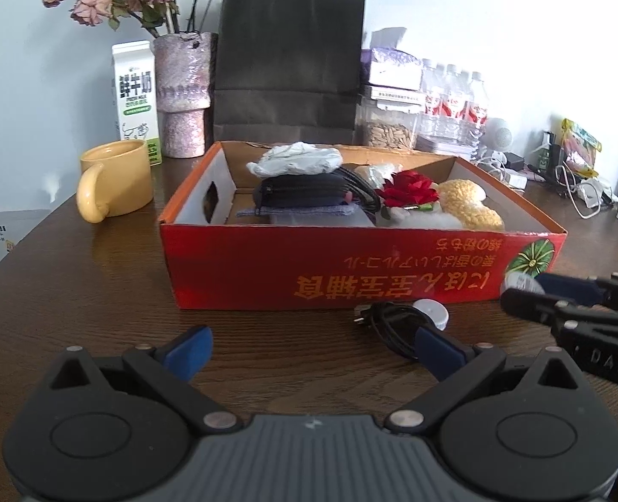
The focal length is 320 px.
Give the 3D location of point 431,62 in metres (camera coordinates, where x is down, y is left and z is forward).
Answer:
(-0.393, -0.253, 0.544)

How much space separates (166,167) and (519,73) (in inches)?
32.47

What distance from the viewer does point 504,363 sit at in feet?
0.263

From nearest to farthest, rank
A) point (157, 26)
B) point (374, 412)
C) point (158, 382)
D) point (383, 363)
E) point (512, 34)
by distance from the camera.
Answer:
point (158, 382)
point (374, 412)
point (383, 363)
point (157, 26)
point (512, 34)

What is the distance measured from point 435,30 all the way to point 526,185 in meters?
0.406

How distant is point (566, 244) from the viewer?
13.98 inches

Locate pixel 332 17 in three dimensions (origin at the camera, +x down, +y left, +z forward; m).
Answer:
(-0.399, -0.038, 0.436)

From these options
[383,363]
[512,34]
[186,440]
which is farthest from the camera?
[512,34]

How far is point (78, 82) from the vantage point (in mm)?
533

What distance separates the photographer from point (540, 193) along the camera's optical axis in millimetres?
559

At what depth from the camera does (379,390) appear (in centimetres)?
17.2

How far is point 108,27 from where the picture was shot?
476 mm

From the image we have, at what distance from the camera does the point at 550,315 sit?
0.451 feet

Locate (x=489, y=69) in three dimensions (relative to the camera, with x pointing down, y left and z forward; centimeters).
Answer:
(-42.7, -42.3, 56.9)

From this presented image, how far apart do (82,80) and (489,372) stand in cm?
86.7

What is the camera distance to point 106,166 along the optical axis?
11.95 inches

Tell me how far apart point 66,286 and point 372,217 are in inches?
11.38

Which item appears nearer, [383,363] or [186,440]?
[186,440]

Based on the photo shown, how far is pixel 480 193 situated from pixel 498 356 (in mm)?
264

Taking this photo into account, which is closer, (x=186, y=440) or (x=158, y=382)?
(x=186, y=440)

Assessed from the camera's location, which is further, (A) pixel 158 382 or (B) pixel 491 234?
(B) pixel 491 234

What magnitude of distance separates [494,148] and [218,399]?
29.23 inches

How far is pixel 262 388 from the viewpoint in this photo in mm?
170
